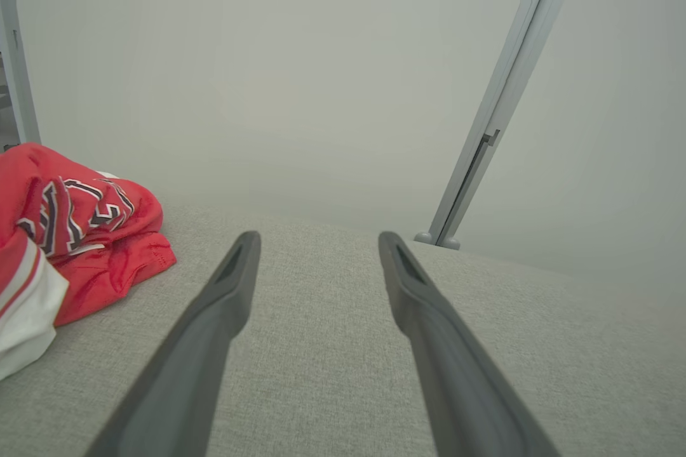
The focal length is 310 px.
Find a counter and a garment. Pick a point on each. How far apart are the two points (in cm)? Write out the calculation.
Counter: at (558, 317), depth ≈ 33.7 cm
Garment: at (18, 253), depth ≈ 18.0 cm
Offset in the image plane ≈ 44.9 cm
Depth offset = 33.7 − 18.0 = 15.7 cm
Total distance = √(offset in the image plane² + depth offset²) = √(44.9² + 15.7²) = 47.6 cm
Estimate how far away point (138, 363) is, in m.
0.209
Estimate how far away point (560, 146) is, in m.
0.619
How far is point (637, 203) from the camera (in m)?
0.654
